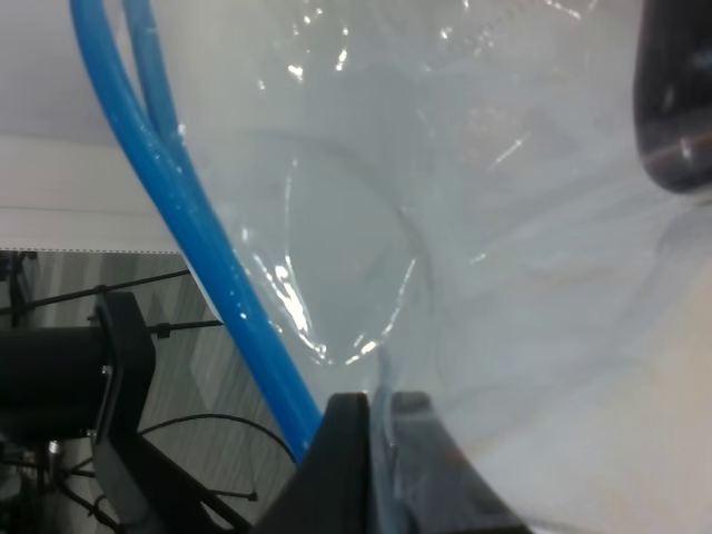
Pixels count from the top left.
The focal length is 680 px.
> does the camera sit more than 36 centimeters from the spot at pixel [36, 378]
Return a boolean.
true
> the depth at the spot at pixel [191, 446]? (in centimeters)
254.0 centimeters
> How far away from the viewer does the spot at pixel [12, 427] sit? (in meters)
0.570 meters
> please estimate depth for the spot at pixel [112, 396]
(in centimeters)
58.1 centimeters
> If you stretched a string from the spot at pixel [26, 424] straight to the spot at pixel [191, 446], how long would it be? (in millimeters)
2064 millimeters
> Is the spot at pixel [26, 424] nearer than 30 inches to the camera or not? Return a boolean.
true
